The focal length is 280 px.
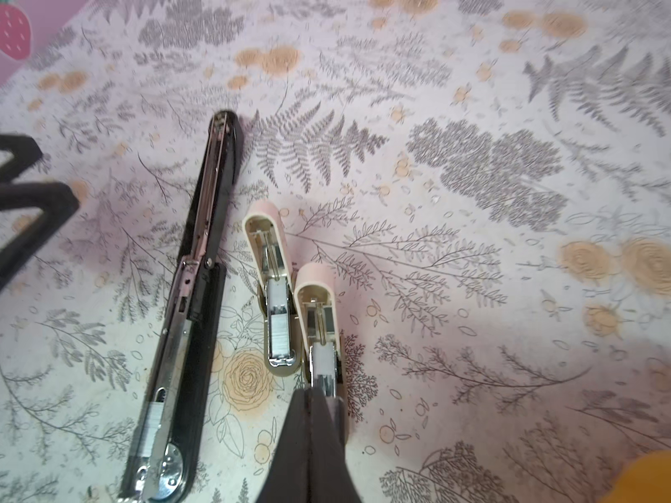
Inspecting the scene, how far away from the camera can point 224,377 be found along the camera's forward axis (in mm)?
200

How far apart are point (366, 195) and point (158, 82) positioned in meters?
0.293

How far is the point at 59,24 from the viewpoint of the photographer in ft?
1.353

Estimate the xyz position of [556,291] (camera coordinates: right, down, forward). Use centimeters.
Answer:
(15.0, 2.5, 21.0)

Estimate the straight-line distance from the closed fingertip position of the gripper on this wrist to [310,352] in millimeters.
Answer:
88

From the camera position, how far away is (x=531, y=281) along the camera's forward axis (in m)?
0.214

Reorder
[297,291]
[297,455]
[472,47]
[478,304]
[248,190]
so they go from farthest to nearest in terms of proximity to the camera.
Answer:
1. [472,47]
2. [248,190]
3. [478,304]
4. [297,291]
5. [297,455]

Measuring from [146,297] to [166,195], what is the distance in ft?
0.312

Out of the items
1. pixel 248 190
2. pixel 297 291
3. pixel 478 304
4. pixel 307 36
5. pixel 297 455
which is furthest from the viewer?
pixel 307 36

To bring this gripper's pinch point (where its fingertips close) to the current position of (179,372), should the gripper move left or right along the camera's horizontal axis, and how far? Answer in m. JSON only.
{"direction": "left", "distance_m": 0.093}

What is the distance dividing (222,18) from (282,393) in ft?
1.408

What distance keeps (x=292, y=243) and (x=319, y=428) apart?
17.0 centimetres

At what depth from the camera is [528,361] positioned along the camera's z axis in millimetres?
196

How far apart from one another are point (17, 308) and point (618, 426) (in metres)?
0.452

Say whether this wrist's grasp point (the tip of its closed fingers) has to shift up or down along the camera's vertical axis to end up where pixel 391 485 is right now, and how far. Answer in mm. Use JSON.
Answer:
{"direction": "down", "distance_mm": 82}

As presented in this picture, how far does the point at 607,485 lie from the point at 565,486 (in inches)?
0.84

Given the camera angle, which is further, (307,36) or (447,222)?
(307,36)

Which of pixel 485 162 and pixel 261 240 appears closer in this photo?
pixel 261 240

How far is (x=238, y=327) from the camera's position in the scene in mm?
212

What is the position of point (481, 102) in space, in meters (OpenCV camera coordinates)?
(0.134, -0.131, 0.274)

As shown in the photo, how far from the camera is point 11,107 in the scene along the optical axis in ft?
1.062

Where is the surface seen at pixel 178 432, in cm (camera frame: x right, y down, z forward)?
(-10.2, 11.0, 17.7)

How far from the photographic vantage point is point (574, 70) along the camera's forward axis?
0.918ft

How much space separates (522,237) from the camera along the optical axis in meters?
0.226

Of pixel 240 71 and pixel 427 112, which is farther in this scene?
pixel 240 71

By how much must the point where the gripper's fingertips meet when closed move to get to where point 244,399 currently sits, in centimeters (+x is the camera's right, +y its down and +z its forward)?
(-5.4, 4.9, 9.9)

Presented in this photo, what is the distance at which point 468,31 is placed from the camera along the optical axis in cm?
30.9
